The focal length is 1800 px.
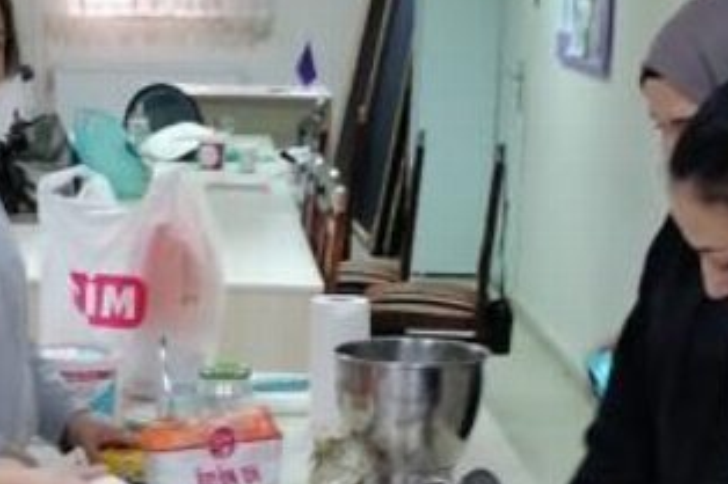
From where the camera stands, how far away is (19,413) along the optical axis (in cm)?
232

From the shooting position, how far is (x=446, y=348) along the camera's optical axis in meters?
2.40

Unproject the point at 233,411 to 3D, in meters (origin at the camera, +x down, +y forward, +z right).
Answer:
(0.25, 2.61, -0.19)

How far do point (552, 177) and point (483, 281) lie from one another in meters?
1.92

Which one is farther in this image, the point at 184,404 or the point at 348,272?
the point at 348,272

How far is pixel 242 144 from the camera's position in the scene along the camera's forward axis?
6199 mm

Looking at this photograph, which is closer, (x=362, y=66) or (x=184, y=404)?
(x=184, y=404)

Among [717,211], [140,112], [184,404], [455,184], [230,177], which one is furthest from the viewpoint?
[455,184]

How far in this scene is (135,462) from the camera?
2.36 metres

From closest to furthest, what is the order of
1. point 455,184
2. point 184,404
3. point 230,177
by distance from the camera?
point 184,404
point 230,177
point 455,184

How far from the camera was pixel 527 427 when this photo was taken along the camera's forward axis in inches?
239

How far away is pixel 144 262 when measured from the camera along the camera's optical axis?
2.86 meters

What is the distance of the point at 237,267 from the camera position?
3.90 m

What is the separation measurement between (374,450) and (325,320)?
1.34 feet

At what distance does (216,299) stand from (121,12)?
7338mm

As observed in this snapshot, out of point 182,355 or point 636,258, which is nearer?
point 182,355

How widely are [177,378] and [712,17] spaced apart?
52.7 inches

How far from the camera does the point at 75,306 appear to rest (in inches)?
117

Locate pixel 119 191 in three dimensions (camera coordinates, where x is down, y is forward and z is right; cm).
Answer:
(-13, 463, -63)

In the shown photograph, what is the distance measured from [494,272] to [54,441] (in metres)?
5.83

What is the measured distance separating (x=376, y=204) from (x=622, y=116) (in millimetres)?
3124

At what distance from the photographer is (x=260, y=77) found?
10111 millimetres

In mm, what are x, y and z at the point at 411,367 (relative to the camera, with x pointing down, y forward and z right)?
(159, 2290, 60)
